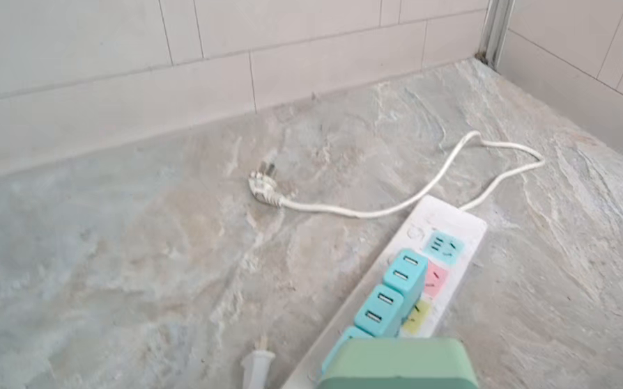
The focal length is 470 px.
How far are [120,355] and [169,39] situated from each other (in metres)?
0.345

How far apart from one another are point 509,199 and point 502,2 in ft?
1.342

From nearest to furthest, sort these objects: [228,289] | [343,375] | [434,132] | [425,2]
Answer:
[343,375], [228,289], [434,132], [425,2]

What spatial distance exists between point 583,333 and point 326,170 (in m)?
0.329

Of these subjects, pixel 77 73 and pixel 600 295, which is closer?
pixel 600 295

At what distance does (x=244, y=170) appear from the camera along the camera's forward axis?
57.3 centimetres

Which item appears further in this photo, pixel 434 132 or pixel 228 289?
pixel 434 132

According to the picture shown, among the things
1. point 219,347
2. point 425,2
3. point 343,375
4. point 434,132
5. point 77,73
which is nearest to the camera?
point 343,375

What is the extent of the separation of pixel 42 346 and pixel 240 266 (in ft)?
0.509

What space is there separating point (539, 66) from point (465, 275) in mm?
478

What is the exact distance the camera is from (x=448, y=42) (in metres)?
0.783

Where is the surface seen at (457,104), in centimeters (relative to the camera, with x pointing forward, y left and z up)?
(68.6, -22.6, 12.9)

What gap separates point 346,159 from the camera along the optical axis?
23.17 inches

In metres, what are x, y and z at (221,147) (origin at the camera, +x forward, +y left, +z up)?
(0.605, 0.101, 0.054)

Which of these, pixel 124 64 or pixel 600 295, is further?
pixel 124 64

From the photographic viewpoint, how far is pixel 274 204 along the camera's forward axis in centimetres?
52.6

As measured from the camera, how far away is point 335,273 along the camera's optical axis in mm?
463

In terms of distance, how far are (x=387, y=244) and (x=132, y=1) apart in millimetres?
372

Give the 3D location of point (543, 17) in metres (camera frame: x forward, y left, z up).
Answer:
(0.716, -0.389, 0.279)

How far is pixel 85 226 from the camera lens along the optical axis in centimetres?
51.4

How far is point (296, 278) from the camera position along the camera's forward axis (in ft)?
1.513

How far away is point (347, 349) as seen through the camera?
0.360 feet

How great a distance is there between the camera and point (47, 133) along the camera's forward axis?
1.974ft
